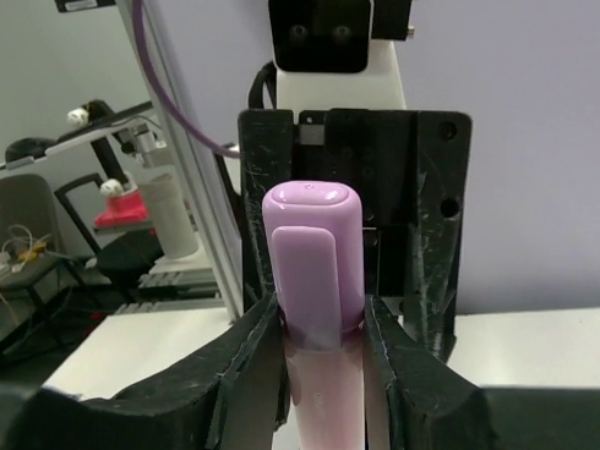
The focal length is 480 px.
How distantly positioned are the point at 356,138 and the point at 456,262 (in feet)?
0.217

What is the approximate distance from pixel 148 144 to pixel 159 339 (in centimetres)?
36.7

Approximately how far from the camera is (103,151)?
1.394 metres

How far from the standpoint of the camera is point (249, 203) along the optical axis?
0.199m

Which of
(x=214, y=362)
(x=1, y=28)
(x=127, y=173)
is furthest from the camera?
(x=1, y=28)

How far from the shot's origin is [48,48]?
2.255m

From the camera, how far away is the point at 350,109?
7.85 inches

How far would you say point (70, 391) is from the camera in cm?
78.0

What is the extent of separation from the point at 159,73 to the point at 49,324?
2.440 m

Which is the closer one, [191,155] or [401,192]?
[401,192]

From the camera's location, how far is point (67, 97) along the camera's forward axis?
233.8 centimetres

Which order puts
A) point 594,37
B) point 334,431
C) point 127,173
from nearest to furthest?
point 334,431, point 594,37, point 127,173

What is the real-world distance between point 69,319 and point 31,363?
35.3 centimetres

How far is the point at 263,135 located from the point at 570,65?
540 mm

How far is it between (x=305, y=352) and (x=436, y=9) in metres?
0.567

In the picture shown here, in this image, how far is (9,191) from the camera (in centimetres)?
257.9

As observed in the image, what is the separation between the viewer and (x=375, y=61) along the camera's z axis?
0.207 meters

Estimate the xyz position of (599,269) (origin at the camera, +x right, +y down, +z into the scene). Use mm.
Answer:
(446, 66, 675)

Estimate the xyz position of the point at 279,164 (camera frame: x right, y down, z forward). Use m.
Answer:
(-0.008, -0.024, 0.193)

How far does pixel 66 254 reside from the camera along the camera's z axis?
8.708ft

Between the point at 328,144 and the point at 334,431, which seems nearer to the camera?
the point at 334,431

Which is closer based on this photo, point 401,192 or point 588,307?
point 401,192

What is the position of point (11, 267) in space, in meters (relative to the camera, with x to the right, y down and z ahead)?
(-1.414, 0.210, 2.469)
